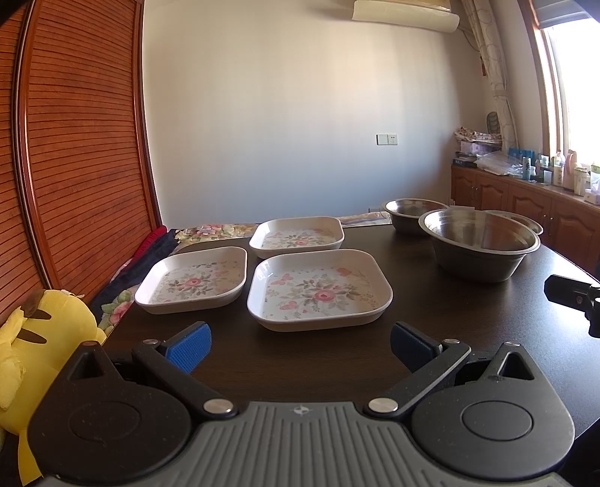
In this photo, of the dark table at (x=300, y=370) and the wooden slatted wardrobe at (x=75, y=150), the one closer to the camera is the dark table.
Measured from the camera, the surface at (x=165, y=184) is 1971 mm away.
Comparing how far the surface at (x=163, y=454) and the surface at (x=324, y=71) are from the camera, the farther is the surface at (x=324, y=71).
Measured from the camera, the surface at (x=515, y=193) is 1264 mm away.
The z-distance from the camera to the surface at (x=361, y=322) is 252 mm.
The estimated distance from the wooden slatted wardrobe at (x=75, y=150) to the dark table at (x=300, y=370) is 935 mm.
The image puts the surface at (x=434, y=197) at a depth of 2061 mm.
The image puts the surface at (x=481, y=321) at a depth of 233 mm.
